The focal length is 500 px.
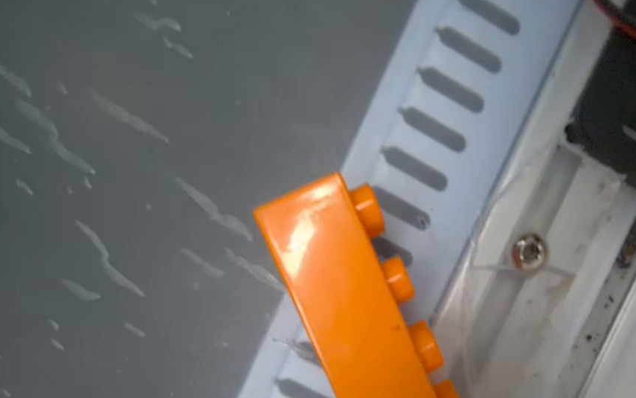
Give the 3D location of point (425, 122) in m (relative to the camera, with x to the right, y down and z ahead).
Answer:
(0.030, -0.019, 0.144)

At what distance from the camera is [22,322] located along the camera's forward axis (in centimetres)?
15.6

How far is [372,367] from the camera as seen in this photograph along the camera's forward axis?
4.01 inches

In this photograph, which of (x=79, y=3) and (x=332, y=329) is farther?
(x=79, y=3)

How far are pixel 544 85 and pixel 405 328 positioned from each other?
79mm

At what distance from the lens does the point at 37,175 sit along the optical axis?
160 millimetres

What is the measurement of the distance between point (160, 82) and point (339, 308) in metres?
0.08

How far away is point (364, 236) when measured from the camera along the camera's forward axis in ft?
0.35

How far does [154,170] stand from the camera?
15.5cm

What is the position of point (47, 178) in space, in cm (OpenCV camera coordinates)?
(-6.8, -0.2, 15.9)

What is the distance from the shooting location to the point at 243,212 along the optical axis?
0.491 feet

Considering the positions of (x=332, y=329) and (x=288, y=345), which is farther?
(x=288, y=345)

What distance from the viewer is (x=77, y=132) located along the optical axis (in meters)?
0.16

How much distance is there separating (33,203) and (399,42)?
0.345 feet

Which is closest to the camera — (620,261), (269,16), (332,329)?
(332,329)

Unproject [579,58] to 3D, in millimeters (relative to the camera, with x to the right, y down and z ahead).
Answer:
(72, -37, 134)

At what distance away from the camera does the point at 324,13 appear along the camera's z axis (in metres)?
0.15

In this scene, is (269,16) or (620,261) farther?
(269,16)

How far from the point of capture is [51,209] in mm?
158

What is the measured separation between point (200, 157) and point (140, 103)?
2.0cm

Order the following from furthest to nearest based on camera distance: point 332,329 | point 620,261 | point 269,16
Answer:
point 269,16 → point 620,261 → point 332,329

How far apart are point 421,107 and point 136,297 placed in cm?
9.2

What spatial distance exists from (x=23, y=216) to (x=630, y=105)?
0.16 metres
